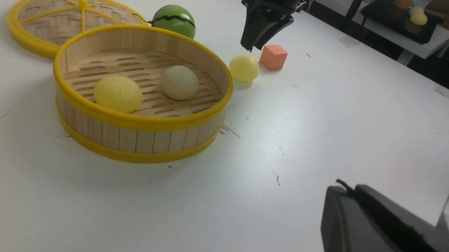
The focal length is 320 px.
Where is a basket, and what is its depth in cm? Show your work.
Location: (162, 133)
Opposite edges: (56, 93), (231, 93)
Span in pixels = 231 - 56 = 175 px
Physical span ~ 20.0 cm
Distance from the camera = focal length * physical span / span in pixels = 320 * 20.0 / 175 = 36.6 cm
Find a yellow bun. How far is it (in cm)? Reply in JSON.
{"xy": [117, 92], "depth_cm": 36.2}
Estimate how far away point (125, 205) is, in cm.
32.1
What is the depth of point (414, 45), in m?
1.00
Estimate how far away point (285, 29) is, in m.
0.79
